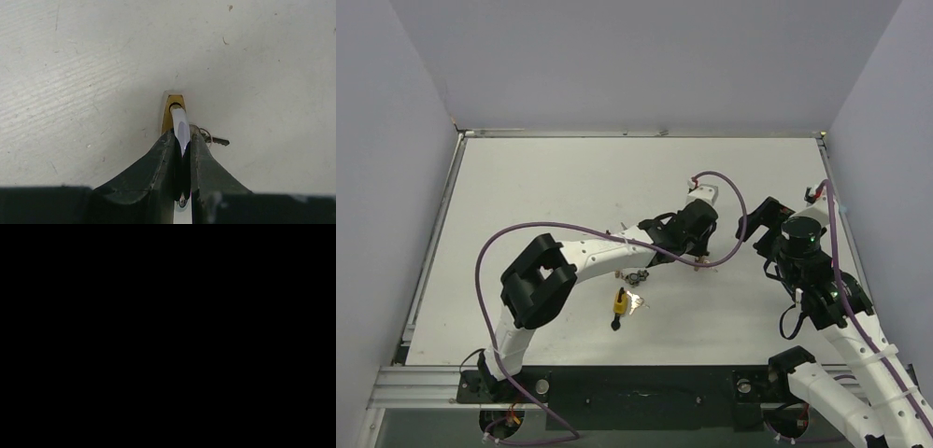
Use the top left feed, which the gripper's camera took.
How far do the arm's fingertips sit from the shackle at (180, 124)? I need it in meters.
0.016 m
